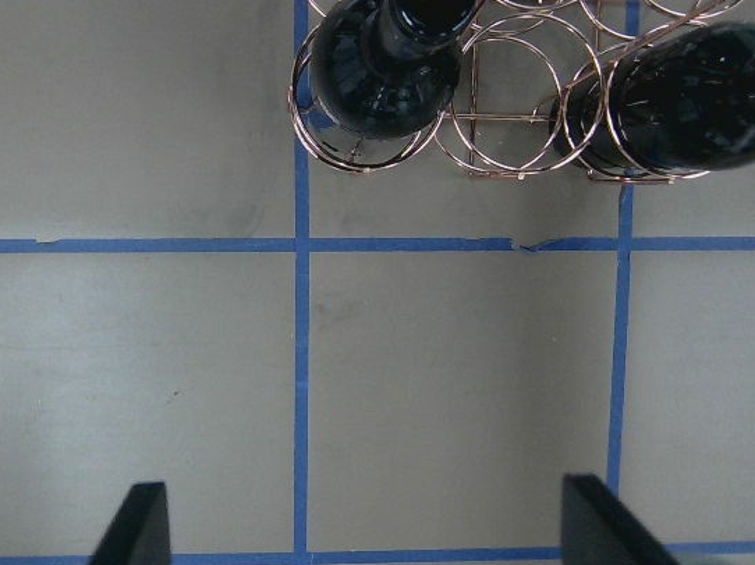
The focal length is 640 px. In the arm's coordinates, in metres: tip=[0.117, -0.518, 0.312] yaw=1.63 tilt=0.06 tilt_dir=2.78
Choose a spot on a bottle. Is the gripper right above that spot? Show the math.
Bottle: at (385, 66)
Spot straight below the gripper: (319, 320)
Error right in the picture: about 0.023 m
Error up in the picture: about 0.134 m
Picture right, in the arm's axes = (cos(yaw), sin(yaw)) = (cos(1.63), sin(1.63)) = (-0.059, 0.998)
Picture up, in the arm's axes = (-sin(yaw), cos(yaw)) = (-0.998, -0.059)
Move = error right * picture right + error up * picture up = 0.023 * (-0.059, 0.998) + 0.134 * (-0.998, -0.059) = (-0.135, 0.015) m
Goal = tip + move = (0.117, -0.518) + (-0.135, 0.015) = (-0.018, -0.503) m
Distance to move = sqrt((-0.135)^2 + 0.015^2) = 0.136 m
Lined up (within 0.02 m)? 0.136 >= 0.02, so no
